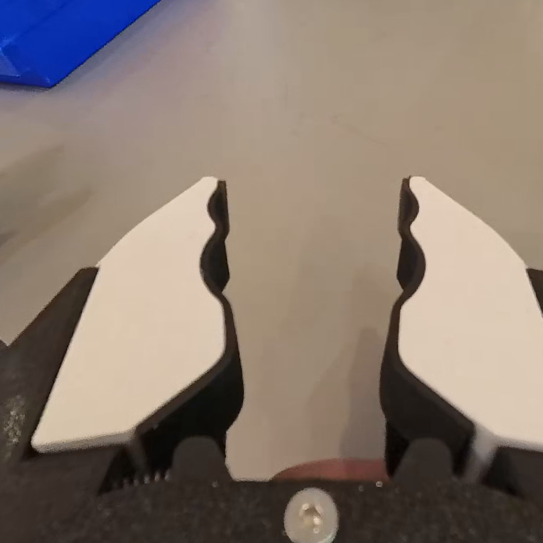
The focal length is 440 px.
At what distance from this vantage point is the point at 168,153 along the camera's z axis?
1.017 ft

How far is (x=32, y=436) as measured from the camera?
6.8 cm

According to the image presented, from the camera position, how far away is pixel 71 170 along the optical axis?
33.6 centimetres

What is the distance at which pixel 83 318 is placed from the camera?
85 mm

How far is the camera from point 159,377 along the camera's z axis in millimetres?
74

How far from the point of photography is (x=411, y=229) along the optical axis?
99mm

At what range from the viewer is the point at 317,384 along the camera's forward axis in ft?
0.604

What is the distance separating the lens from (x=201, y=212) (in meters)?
0.109

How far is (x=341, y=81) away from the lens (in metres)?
0.294
